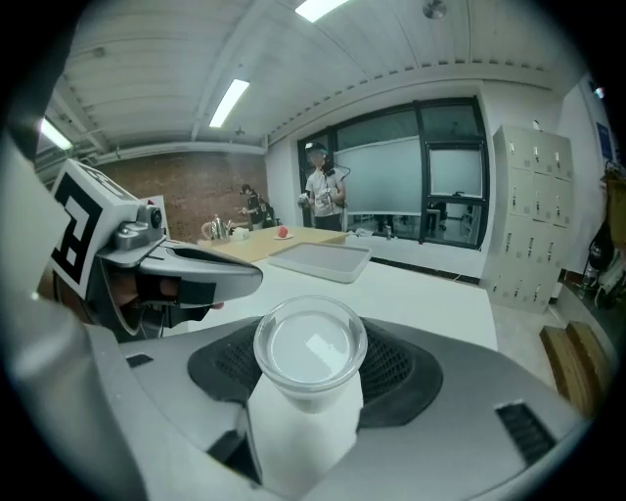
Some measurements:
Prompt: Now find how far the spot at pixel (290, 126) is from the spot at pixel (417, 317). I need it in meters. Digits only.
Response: 3.7

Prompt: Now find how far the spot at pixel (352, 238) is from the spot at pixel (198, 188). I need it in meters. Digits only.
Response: 3.4

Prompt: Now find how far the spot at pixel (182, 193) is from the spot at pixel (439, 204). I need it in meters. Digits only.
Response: 4.7

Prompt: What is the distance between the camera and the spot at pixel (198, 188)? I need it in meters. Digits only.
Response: 2.6

